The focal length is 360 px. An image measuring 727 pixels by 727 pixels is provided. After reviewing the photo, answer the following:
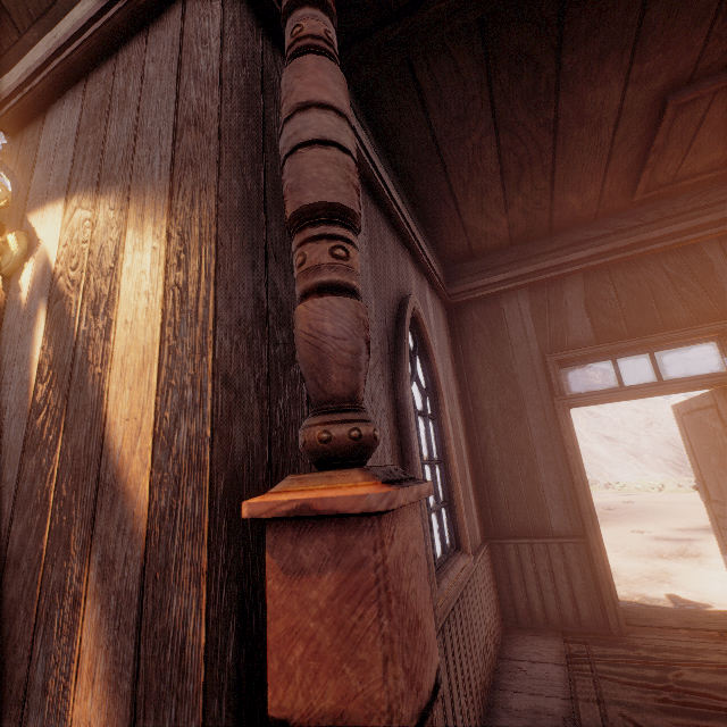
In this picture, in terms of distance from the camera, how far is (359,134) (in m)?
2.50

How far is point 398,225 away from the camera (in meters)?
3.20

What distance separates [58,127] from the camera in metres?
1.85

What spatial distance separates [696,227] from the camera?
154 inches

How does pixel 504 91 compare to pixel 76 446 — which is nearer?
pixel 76 446

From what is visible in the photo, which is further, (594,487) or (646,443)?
(646,443)

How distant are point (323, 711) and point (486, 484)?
3.99 meters

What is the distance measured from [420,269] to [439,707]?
11.4 ft

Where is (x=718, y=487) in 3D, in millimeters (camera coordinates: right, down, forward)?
(4128, 1446, 4227)

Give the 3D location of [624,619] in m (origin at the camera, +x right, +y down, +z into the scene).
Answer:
(2.62, 2.57, 3.65)

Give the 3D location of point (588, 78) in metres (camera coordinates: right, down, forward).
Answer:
(1.68, -2.12, 2.70)

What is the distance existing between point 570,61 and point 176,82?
2.69m

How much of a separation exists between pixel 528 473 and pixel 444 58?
12.9 feet

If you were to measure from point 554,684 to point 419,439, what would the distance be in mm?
2219

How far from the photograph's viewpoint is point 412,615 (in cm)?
78

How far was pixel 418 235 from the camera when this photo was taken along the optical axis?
382cm

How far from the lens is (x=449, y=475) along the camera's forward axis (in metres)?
3.07

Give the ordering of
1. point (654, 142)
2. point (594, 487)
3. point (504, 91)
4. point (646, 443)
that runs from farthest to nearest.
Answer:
point (646, 443), point (594, 487), point (654, 142), point (504, 91)

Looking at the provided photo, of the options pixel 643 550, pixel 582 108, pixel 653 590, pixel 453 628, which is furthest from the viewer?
pixel 643 550

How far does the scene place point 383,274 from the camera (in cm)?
265

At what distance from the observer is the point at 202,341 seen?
103 centimetres

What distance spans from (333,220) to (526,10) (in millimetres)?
2414
